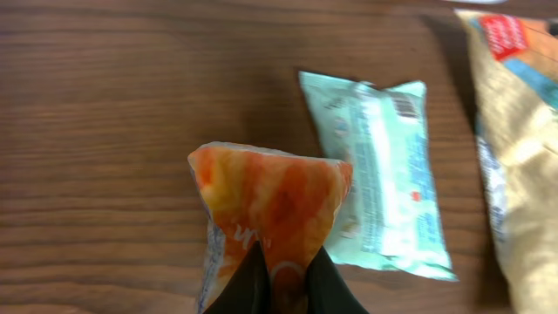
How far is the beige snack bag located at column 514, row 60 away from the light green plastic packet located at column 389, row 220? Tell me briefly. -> Approximately 11.3 centimeters.
